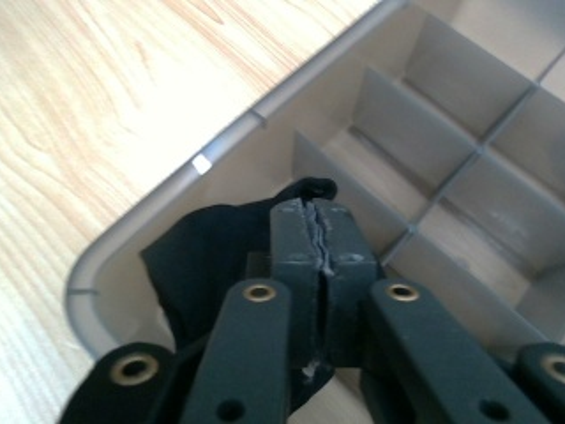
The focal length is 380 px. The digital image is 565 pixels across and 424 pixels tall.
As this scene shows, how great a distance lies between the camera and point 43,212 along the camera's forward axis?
220 mm

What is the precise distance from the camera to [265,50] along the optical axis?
0.901 ft

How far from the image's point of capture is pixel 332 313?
7.9cm

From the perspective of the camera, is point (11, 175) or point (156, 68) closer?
point (11, 175)

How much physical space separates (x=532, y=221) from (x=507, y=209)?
1.4 centimetres

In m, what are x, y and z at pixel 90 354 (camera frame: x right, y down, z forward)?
(-0.062, 0.046, 0.122)

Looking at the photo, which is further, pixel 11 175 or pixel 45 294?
pixel 11 175

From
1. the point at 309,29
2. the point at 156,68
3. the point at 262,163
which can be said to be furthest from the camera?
the point at 309,29

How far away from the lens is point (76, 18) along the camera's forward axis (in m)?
0.28

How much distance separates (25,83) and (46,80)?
0.045 feet

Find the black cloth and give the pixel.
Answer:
(198,257)

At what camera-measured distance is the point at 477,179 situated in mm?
229

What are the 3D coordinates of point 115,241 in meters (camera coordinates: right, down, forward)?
(-0.060, 0.010, 0.137)

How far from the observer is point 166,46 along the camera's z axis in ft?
0.89

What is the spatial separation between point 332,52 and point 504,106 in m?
0.13

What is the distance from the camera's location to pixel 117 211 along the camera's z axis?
0.733ft

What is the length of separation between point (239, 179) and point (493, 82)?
0.565ft

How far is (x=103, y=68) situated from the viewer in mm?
260
